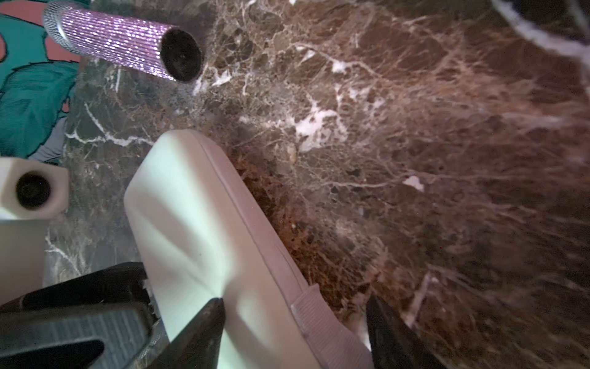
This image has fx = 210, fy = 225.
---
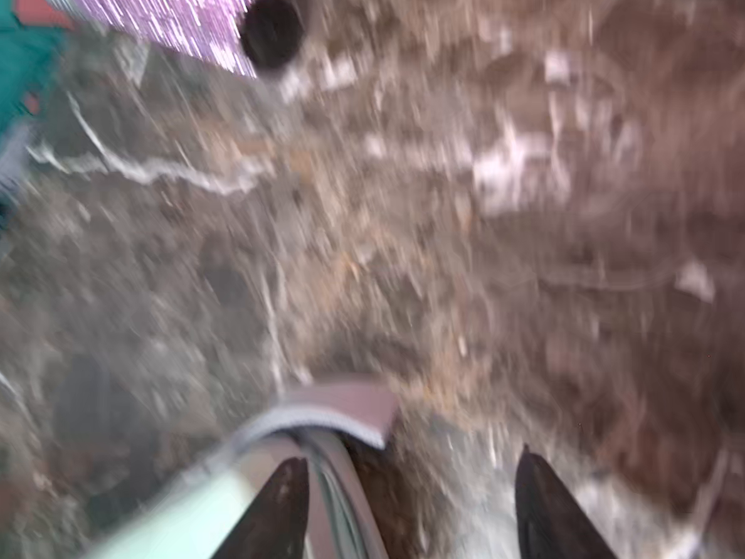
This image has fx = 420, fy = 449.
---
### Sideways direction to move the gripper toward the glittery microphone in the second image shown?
left

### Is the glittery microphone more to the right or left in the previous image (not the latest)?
left

